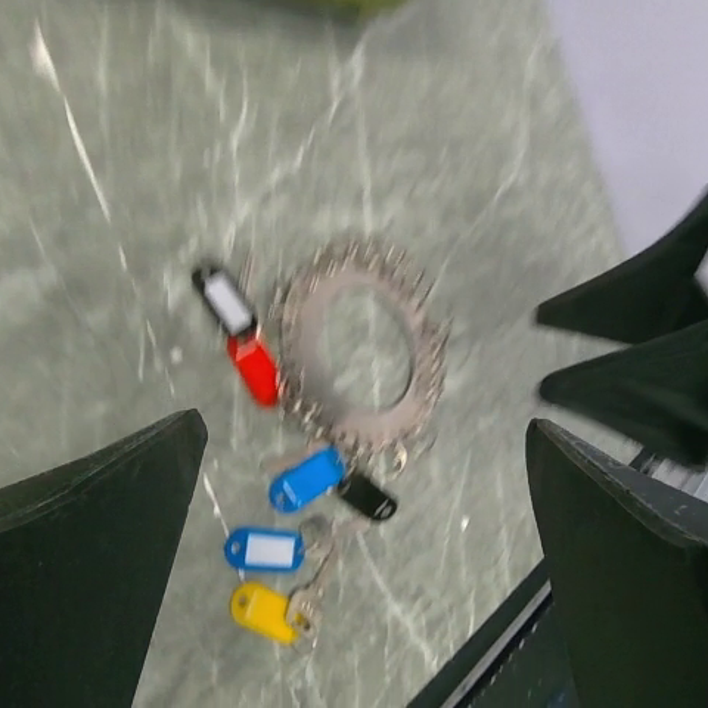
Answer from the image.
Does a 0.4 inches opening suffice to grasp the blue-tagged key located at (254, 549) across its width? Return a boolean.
False
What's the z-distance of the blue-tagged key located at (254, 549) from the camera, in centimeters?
About 31.1 centimeters.
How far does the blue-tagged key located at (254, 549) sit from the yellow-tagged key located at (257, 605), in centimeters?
About 2.9 centimeters.
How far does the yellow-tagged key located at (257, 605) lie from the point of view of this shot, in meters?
About 0.305 meters.
